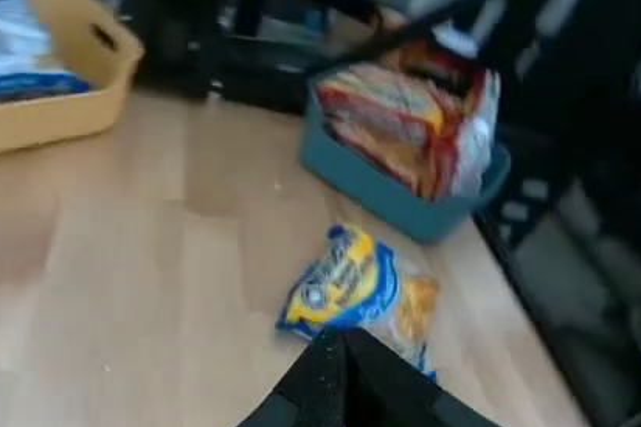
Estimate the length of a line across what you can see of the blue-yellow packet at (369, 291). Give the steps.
Physical size ≈ 10.7 cm
Opposite edges: (303, 275), (433, 307)
Apparent size = √((433 − 303)² + (307 − 275)²) = 134 px
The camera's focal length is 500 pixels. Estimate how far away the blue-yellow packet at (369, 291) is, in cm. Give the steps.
Depth = focal length × physical size / apparent size = 500 × 10.7 / 134 = 39.9 cm
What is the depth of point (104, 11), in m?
0.471
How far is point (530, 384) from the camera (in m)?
0.426
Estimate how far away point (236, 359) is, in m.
0.348
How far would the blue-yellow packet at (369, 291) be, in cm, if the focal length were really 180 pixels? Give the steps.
Depth = focal length × physical size / apparent size = 180 × 10.7 / 134 = 14.4 cm
